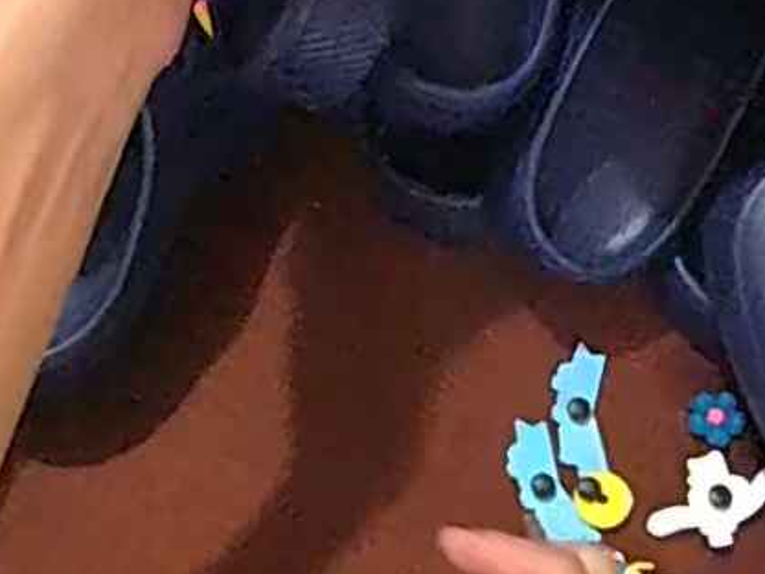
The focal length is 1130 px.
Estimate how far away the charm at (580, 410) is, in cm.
51.0
